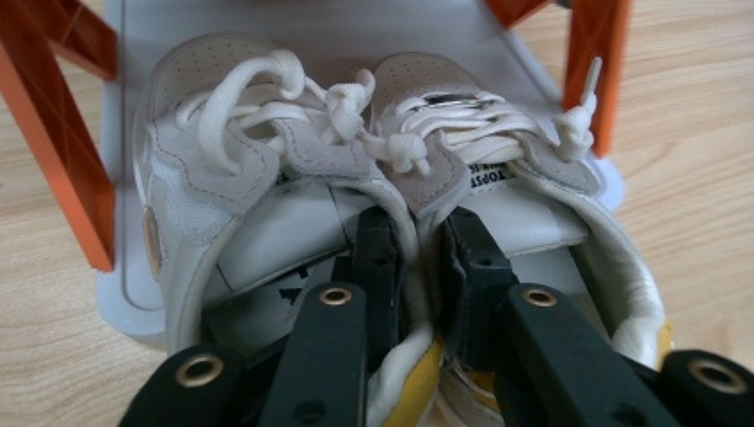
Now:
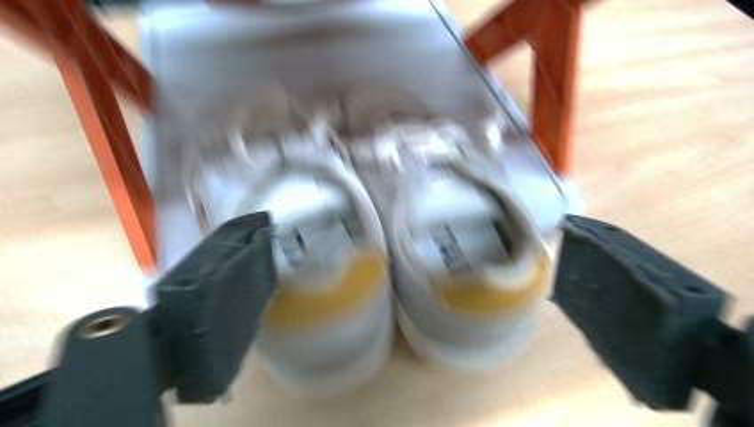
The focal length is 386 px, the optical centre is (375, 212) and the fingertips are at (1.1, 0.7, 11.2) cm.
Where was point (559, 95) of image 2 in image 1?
[603, 57]
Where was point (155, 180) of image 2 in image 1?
[117, 160]
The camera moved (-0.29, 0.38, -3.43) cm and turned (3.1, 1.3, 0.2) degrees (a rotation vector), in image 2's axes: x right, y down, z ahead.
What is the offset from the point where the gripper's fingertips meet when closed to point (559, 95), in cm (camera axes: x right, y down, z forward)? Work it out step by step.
Same point in image 1: (603, 57)
Lens distortion: small
Without the rotation = (603, 57) rotated by (-3.1, -1.3, -0.2) degrees = (587, 82)
Shift in x = 587 - 559 = 28 px
Pixels from centre = 587 - 375 = 212 px
Depth = (focal length * move right - pixels from centre * move ahead) / shift = (386 * (-0.29) - 212 * (-3.43)) / 28 = (-111.94 - (-727.16)) / 28 = 615.22 / 28 = 22.0 cm
Right of the camera ≈ 10.6 cm
Down from the camera ≈ -6.8 cm
From the fingertips = (right, down, depth) - fingertips = (10.6, -6.8, 22.0) - (1.1, 0.7, 11.2) = (9.5, -7.5, 10.8) cm
Between the fingers? no
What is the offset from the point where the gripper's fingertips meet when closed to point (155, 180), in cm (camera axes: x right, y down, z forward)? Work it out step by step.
Same point in image 1: (117, 160)
Lens distortion: small
Without the rotation = (117, 160) rotated by (-3.1, -1.3, -0.2) degrees = (106, 181)
Shift in x = 106 - 155 = -49 px
Pixels from centre = 106 - 375 = -269 px
Depth = (focal length * move right - pixels from centre * move ahead) / shift = (386 * (-0.29) - (-269) * (-3.43)) / (-49) = (-111.94 - 922.67) / (-49) = -1034.61 / (-49) = 21.1 cm
Right of the camera = (x - centre x) * depth / focal length = (155 - 375) * 21.1 / 386 = -12.0 cm
Down from the camera = (y - centre y) * depth / focal length = (180 - 212) * 21.1 / 386 = -1.7 cm
From the fingertips = (right, down, depth) - fingertips = (-12.0, -1.7, 21.1) - (1.1, 0.7, 11.2) = (-13.1, -2.4, 9.9) cm
Between the fingers? no
